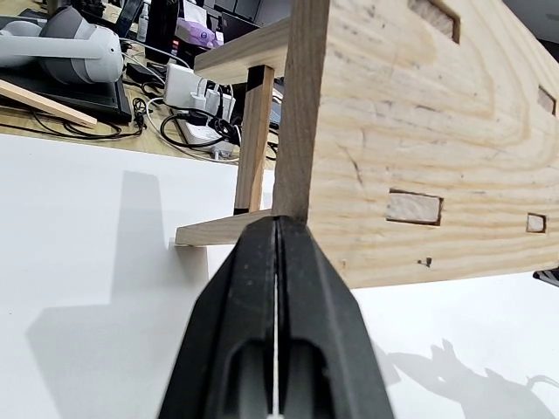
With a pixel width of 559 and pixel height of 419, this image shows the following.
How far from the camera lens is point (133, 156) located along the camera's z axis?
387 mm

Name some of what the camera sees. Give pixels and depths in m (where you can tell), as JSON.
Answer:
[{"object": "crossbar", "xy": [219, 231]}, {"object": "leg", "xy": [254, 140], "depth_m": 0.186}]

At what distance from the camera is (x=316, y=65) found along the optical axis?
0.094m

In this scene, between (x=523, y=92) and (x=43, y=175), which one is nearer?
(x=523, y=92)

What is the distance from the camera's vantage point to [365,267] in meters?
0.108

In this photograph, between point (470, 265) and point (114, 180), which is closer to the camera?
point (470, 265)

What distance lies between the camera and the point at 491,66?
0.134 meters

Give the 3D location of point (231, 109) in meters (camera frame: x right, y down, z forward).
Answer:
(-0.099, -0.225, 0.562)

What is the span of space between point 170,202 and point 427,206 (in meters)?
0.301

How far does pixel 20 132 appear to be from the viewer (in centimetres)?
33.9

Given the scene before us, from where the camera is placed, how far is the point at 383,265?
11.2 cm

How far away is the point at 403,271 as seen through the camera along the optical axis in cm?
11.8

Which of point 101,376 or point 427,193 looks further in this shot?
point 101,376

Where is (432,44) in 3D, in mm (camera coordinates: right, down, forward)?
(67, -73, 114)

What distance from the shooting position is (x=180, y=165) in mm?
424

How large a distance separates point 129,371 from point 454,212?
0.727ft

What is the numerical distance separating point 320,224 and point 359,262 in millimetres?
25

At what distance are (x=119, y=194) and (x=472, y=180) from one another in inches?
13.27
